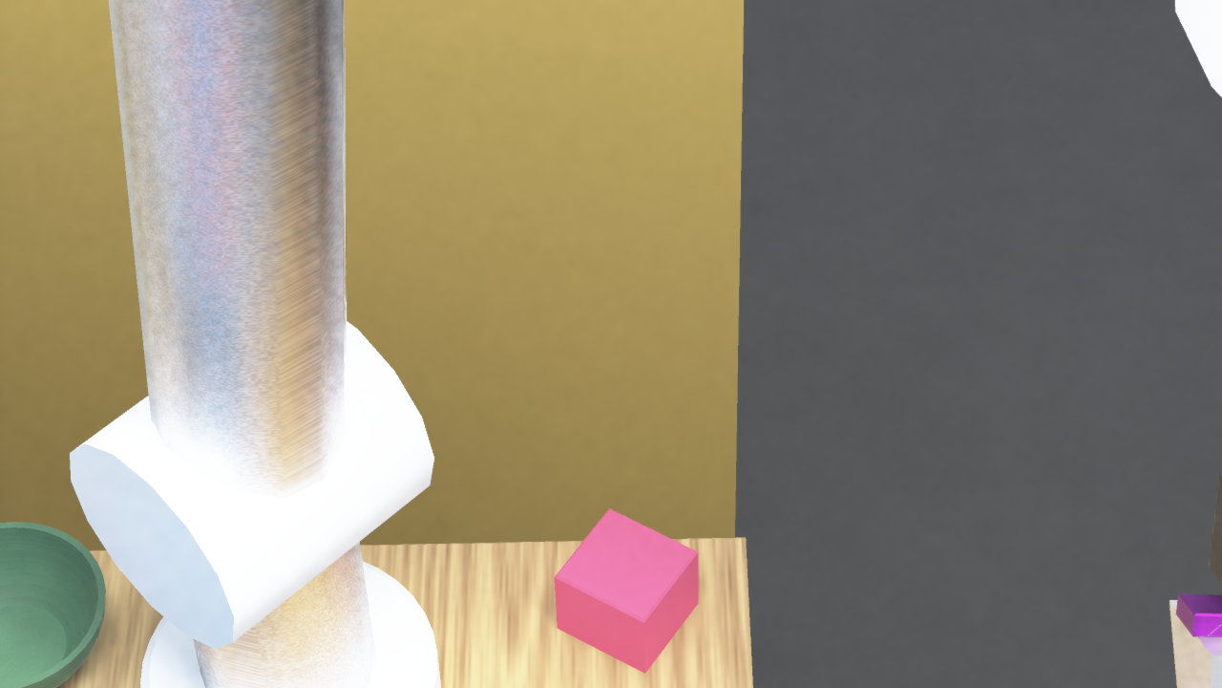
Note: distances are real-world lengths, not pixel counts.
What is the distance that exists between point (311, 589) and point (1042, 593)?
1.288 meters

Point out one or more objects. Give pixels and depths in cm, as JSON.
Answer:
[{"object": "block", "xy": [626, 590], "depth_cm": 116.9}]

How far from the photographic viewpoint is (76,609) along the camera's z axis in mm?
1202

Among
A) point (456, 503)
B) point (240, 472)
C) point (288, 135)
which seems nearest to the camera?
point (288, 135)

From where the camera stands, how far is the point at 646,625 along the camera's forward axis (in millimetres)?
1164

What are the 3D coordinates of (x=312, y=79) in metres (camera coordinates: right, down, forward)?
(-0.088, -0.078, 0.853)

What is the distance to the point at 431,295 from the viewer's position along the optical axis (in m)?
1.556

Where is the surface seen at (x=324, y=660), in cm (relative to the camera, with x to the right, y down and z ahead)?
(-10.9, 12.1, 110.4)

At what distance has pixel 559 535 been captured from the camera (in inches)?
67.55

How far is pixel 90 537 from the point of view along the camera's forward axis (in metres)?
1.714

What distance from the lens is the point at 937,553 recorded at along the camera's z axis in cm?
230.1

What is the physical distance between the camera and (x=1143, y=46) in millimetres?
2681

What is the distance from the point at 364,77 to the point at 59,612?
0.351 m

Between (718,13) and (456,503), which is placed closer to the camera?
(718,13)

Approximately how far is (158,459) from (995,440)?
1.447 meters

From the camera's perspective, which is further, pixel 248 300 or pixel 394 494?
pixel 394 494

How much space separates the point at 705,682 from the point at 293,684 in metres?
0.178

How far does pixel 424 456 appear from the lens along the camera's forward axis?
1.057 metres
